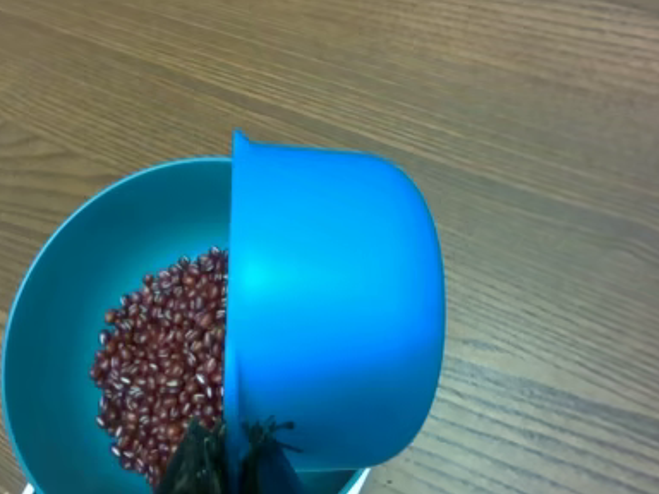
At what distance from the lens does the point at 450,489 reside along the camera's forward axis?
0.294 metres

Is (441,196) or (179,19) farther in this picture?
(179,19)

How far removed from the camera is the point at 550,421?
0.306m

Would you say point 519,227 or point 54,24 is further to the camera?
point 54,24

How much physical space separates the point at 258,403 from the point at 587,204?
1.008ft

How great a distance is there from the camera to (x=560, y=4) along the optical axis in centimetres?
41.0

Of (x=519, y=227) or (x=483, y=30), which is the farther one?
(x=483, y=30)

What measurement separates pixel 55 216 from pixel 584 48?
37.1 cm

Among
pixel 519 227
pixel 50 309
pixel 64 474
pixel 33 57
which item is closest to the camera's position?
pixel 64 474

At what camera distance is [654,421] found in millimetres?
306

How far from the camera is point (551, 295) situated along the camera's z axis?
0.332 m

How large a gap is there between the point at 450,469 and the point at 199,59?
1.048 feet

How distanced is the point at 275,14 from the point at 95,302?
26.2 cm

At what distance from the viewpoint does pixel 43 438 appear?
0.224 meters

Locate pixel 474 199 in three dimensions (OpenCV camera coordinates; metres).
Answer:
(0.086, -0.029, 0.356)

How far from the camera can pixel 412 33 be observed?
0.406 metres

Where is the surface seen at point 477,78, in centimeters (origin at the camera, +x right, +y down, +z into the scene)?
(9.6, -11.2, 39.0)

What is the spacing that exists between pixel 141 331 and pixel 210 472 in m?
0.220

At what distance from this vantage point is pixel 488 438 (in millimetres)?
304

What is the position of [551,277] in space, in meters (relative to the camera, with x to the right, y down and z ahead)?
(0.123, 0.017, 0.336)

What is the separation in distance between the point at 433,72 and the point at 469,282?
150 millimetres

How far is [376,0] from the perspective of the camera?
0.420 metres

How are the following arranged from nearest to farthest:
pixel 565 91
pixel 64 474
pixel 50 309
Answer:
pixel 64 474, pixel 50 309, pixel 565 91
